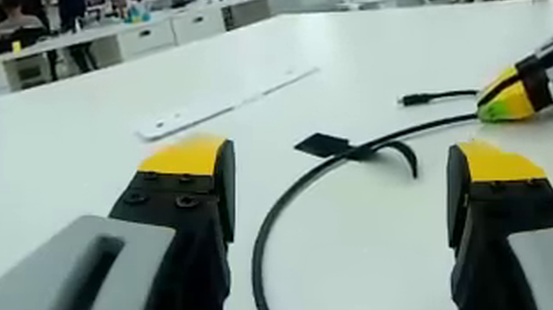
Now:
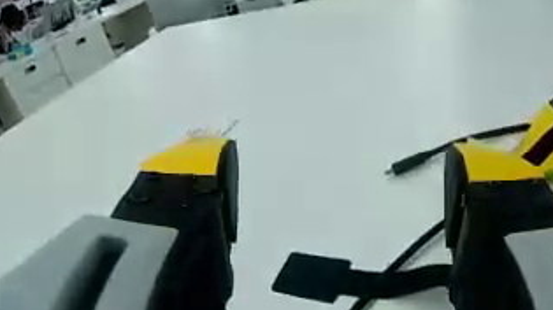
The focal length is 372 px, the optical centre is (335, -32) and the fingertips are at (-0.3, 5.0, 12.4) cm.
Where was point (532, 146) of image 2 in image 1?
[488, 92]
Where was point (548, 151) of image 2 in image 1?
[496, 94]
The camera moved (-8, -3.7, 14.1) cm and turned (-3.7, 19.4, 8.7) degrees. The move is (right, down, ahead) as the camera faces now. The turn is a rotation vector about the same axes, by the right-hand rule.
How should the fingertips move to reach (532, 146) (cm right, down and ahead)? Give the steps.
Same point in image 1: (488, 92)
Lens distortion: too large to triangulate
Depth ≈ 19.7 cm
Right of the camera ≈ 12.9 cm
Down from the camera ≈ 11.6 cm
Offset = (right, down, depth) - fingertips = (12.9, 11.6, 19.7) - (-0.3, 5.0, 12.4) = (13.2, 6.6, 7.3) cm
Would closing now pinch that exact spot? no
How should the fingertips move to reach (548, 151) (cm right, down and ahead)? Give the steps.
Same point in image 1: (496, 94)
Lens distortion: too large to triangulate
Depth ≈ 18.5 cm
Right of the camera ≈ 13.5 cm
Down from the camera ≈ 11.6 cm
Offset = (right, down, depth) - fingertips = (13.5, 11.6, 18.5) - (-0.3, 5.0, 12.4) = (13.8, 6.6, 6.1) cm
Would closing now pinch that exact spot? no
